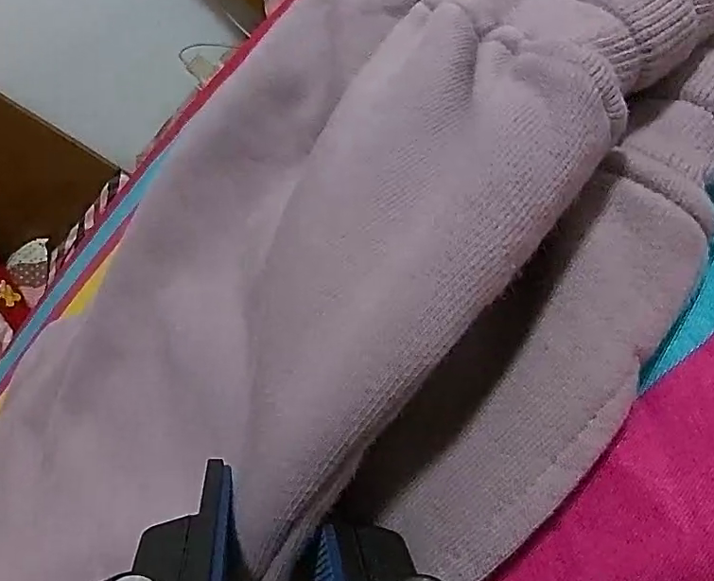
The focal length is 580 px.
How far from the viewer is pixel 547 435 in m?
0.111

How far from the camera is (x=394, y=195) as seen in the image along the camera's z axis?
121 millimetres

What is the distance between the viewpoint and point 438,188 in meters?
0.115

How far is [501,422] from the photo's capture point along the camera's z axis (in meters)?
0.115

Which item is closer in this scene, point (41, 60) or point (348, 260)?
point (348, 260)

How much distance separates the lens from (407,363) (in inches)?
4.07

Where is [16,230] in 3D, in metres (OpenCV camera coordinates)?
(-1.003, -0.198, 1.532)

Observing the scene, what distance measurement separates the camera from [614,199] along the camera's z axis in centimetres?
12.1

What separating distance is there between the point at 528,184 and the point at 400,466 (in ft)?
0.202

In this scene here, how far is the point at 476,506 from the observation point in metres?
0.111

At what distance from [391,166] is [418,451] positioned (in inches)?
2.38

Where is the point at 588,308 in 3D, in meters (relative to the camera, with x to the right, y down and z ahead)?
(0.049, 0.003, 0.117)

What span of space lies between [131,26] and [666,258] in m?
1.609

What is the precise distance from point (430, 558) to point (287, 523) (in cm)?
3.1

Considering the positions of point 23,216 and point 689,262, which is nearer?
point 689,262

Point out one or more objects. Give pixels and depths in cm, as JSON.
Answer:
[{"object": "pants", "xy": [346, 240], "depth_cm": 12.3}]

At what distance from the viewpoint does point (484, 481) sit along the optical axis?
0.368 feet

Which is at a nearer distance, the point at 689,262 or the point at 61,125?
the point at 689,262
